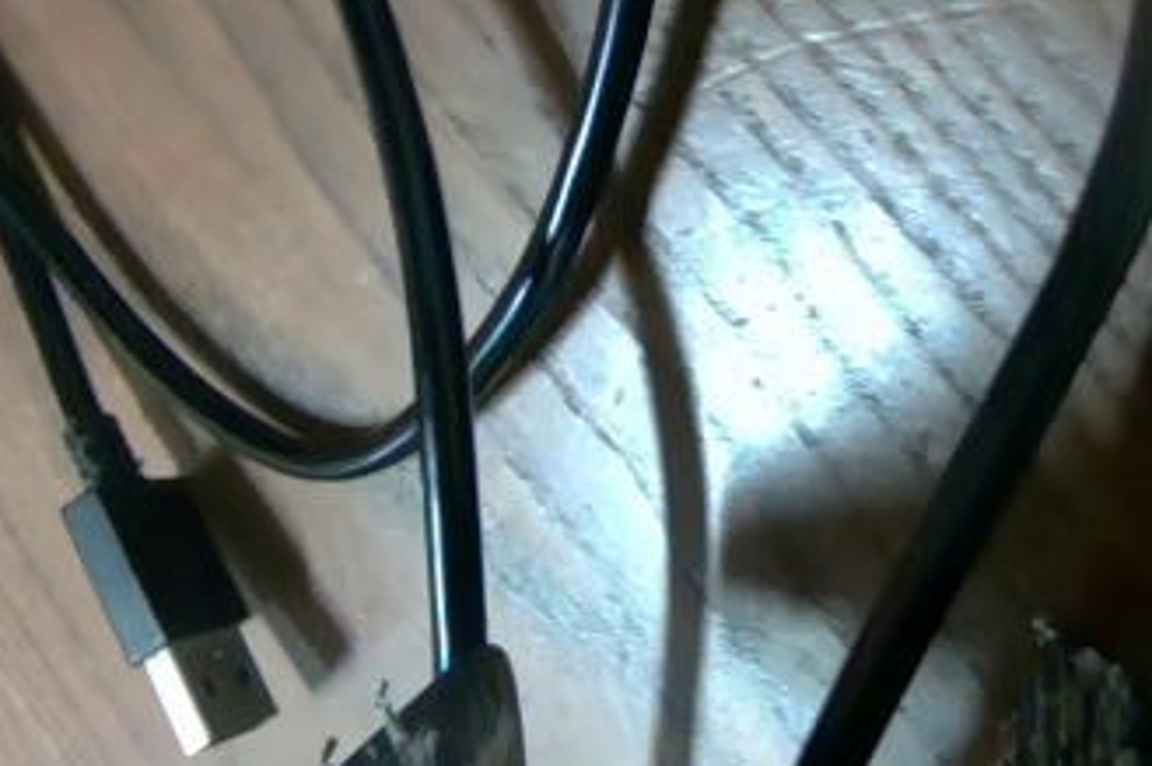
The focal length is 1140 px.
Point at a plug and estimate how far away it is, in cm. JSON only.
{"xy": [148, 550], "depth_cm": 13.4}
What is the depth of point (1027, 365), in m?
0.09
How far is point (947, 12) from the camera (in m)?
0.09
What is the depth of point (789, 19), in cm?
9.4
